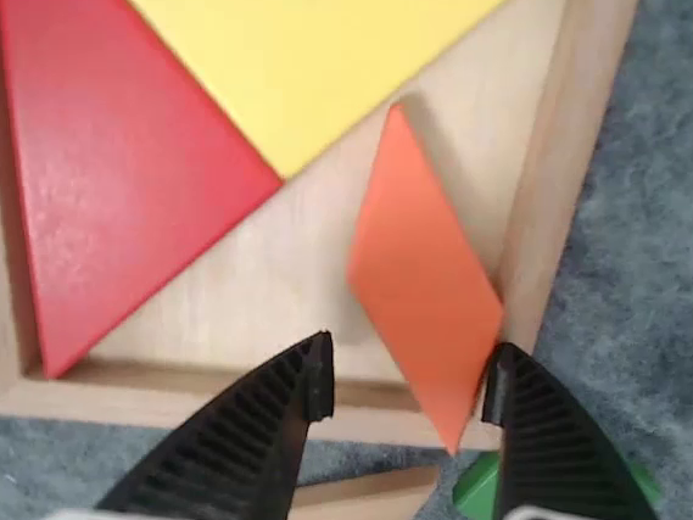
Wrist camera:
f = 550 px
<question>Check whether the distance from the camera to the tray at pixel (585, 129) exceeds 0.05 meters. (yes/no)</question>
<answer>yes</answer>
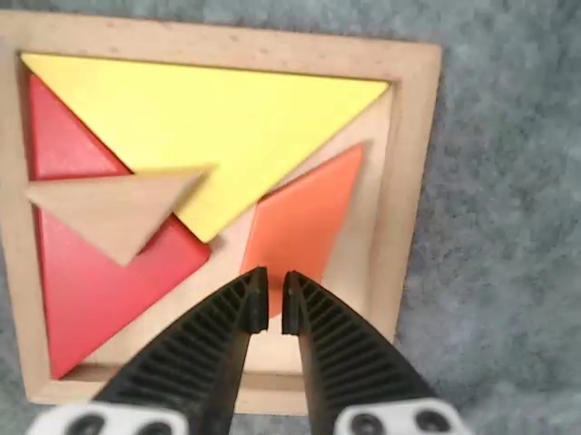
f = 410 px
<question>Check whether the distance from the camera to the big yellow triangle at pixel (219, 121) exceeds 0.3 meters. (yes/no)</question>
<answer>no</answer>
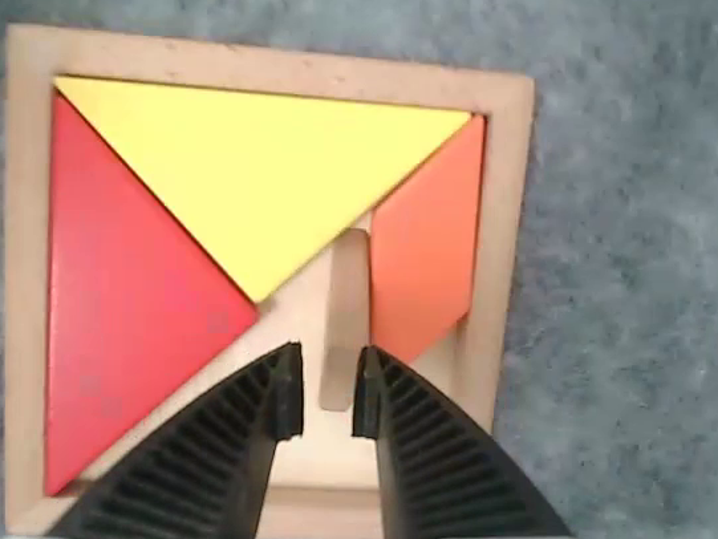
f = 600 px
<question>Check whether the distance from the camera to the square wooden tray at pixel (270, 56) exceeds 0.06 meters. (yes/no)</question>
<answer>yes</answer>
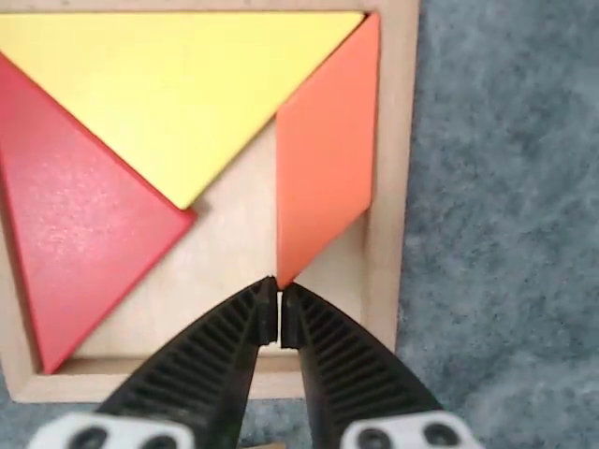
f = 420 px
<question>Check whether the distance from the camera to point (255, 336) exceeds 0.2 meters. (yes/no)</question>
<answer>no</answer>
